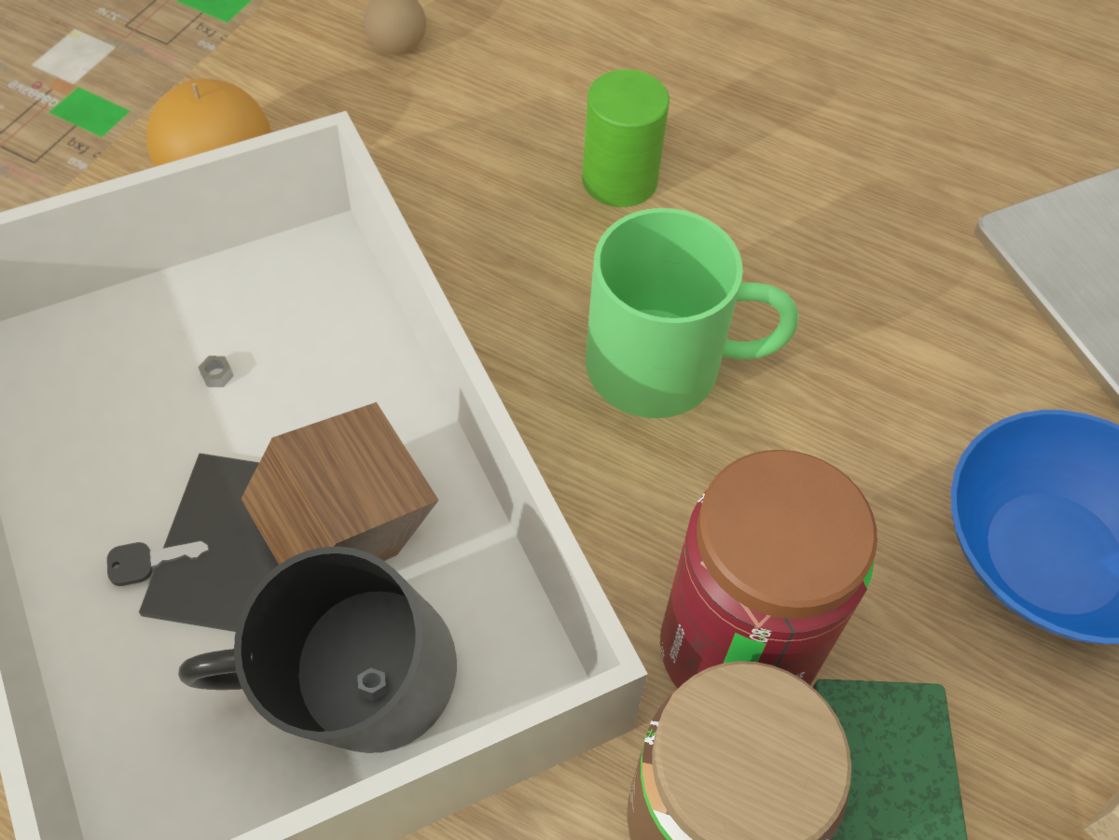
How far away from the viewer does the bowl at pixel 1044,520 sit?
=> approx. 25.5 inches
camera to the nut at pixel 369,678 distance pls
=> approx. 22.5 inches
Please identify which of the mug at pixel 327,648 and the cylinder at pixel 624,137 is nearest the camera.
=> the mug
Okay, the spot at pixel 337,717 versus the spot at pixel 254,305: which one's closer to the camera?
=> the spot at pixel 337,717
